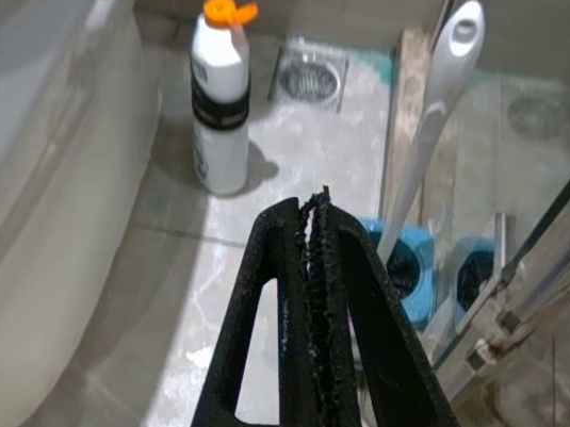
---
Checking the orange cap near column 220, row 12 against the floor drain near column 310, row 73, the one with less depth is the orange cap.
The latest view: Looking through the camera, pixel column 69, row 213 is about sixty-five centimetres away.
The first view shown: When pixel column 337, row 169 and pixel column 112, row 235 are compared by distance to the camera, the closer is pixel column 112, row 235.
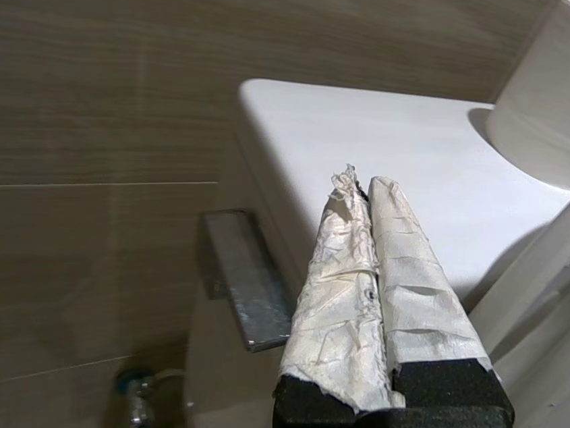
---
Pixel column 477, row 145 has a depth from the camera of thirty-one centimetres.
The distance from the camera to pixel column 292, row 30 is thirty-seven centimetres.
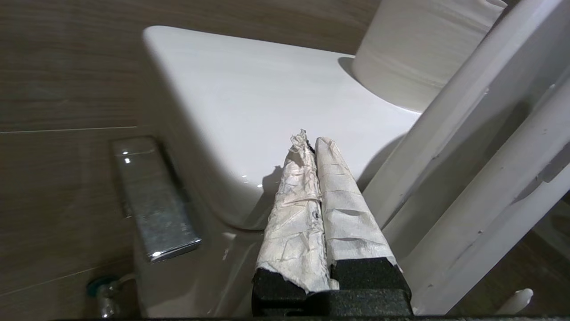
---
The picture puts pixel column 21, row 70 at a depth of twenty-six centimetres.
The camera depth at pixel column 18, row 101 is twenty-seven centimetres.
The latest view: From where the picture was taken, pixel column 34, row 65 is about twenty-six centimetres away.
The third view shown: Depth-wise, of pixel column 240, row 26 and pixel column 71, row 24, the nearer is pixel column 71, row 24.
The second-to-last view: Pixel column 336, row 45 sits forty centimetres from the camera.
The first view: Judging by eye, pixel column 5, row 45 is forty-two centimetres from the camera.
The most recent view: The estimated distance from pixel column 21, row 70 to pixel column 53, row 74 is two centimetres.
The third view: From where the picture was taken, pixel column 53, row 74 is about twenty-eight centimetres away.
